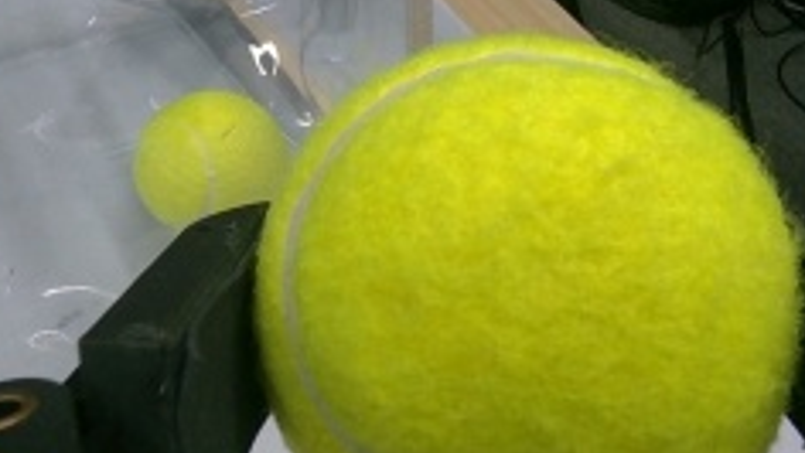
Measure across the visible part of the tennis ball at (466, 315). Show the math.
Real size ~ 5.8 cm
Edge pixels: (257, 315), (799, 315)
Apparent size = 799 - 257 = 542 px
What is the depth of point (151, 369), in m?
0.066
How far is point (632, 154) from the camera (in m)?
0.073
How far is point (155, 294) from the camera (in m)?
0.075
